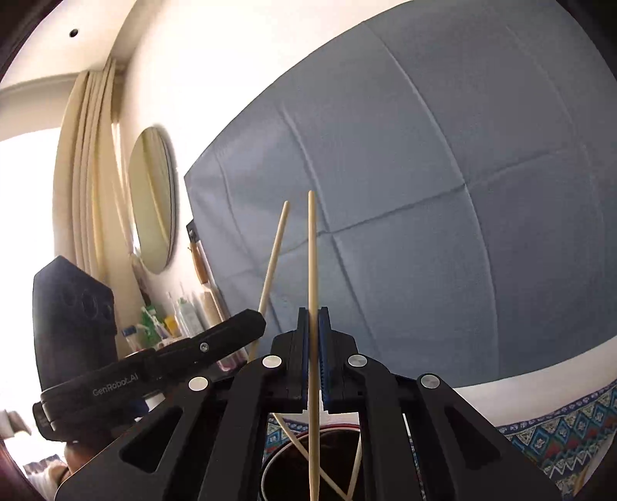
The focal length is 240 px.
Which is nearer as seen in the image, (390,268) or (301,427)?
(390,268)

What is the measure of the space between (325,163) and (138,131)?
0.99 m

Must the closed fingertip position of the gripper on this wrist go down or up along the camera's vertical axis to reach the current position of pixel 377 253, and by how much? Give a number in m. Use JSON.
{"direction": "up", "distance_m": 0.040}

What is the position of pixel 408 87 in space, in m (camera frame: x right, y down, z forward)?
(0.135, -0.226, 0.237)

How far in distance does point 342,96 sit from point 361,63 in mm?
66

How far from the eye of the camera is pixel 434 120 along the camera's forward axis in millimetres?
234

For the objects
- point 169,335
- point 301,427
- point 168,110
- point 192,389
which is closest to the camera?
point 192,389

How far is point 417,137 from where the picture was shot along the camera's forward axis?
0.25m

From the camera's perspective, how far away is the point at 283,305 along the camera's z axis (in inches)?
18.05

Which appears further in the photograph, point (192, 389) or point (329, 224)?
point (329, 224)

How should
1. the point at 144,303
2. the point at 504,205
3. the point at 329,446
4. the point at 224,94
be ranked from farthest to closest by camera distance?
the point at 144,303, the point at 224,94, the point at 504,205, the point at 329,446

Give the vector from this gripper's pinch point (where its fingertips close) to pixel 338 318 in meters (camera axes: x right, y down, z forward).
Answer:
(0.052, 0.068, 0.260)

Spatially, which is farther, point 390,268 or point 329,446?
point 390,268

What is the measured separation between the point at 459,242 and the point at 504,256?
0.07 m

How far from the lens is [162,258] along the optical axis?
75.0cm

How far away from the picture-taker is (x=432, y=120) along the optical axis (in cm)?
23.5

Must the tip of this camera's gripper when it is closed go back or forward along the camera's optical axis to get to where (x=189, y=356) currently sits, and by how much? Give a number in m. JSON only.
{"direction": "back", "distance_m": 0.027}

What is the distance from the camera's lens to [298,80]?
322mm

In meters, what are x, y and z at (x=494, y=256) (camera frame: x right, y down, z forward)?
(0.235, -0.001, 0.229)

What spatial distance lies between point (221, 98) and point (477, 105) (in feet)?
1.67

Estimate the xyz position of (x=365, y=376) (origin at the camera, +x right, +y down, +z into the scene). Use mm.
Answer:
(19, 40, 70)

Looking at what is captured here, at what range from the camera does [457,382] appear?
288mm

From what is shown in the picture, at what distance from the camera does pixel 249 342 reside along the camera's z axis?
132 millimetres

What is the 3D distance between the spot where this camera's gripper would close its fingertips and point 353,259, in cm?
23.0

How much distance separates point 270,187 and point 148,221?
0.67 m

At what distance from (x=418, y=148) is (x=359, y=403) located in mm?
295

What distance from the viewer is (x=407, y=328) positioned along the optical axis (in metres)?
0.32
